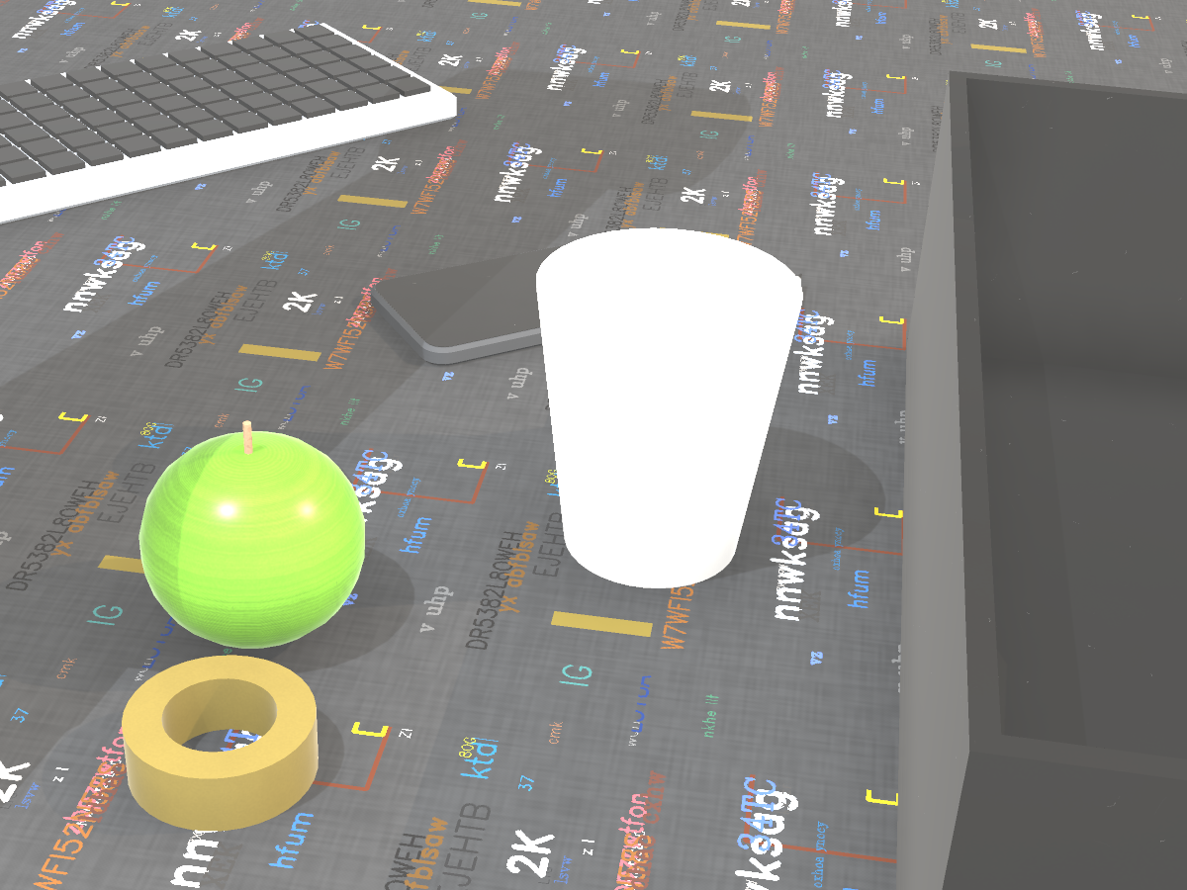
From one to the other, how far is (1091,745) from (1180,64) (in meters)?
0.649

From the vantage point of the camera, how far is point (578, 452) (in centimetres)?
59.6

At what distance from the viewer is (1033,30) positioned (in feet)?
3.707

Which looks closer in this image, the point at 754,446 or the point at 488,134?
the point at 754,446

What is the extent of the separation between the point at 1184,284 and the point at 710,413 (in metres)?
0.258

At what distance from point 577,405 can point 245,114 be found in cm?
39.5

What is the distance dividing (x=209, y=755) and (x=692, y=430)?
0.578 ft

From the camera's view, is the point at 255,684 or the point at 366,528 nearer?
the point at 255,684

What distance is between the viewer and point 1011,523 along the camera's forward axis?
25.79 inches

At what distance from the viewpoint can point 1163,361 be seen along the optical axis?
750mm

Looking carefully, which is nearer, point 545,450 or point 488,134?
point 545,450

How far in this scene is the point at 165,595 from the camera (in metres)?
0.555

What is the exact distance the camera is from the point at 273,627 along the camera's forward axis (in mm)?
554

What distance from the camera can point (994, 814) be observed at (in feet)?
1.237

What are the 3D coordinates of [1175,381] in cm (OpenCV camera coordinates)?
(23.5, -2.6, 75.0)

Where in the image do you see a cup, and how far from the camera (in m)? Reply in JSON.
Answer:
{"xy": [661, 405], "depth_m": 0.569}

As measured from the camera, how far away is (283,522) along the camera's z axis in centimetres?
54.5

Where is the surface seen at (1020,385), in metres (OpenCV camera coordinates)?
(0.170, -0.024, 0.742)
